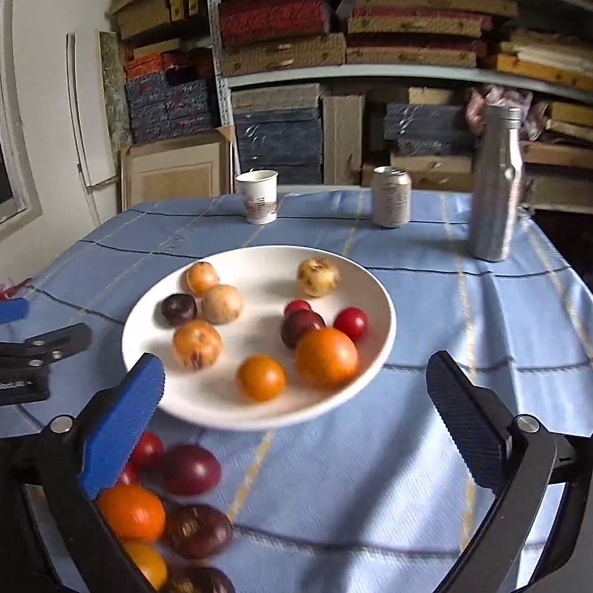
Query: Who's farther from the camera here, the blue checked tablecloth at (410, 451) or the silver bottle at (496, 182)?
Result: the silver bottle
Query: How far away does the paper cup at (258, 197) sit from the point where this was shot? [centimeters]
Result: 55.0 cm
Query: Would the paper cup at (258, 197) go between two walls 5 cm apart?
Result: no
